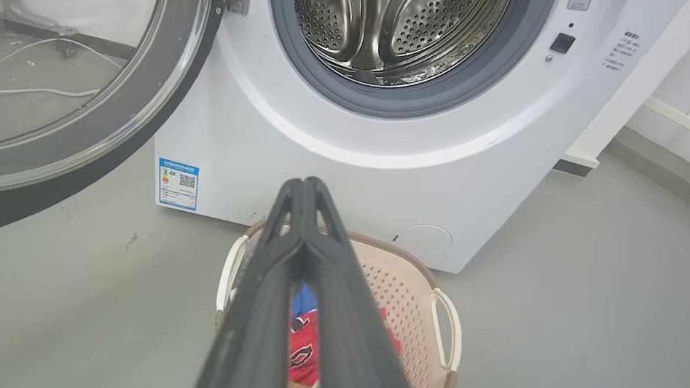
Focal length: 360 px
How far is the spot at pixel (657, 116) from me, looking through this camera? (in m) approximately 1.624 m
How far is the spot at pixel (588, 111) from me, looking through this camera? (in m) approximately 0.506 m
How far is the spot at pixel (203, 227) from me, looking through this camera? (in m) approximately 0.672 m
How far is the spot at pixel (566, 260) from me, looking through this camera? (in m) approximately 0.952 m
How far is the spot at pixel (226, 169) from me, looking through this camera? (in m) approximately 0.581 m
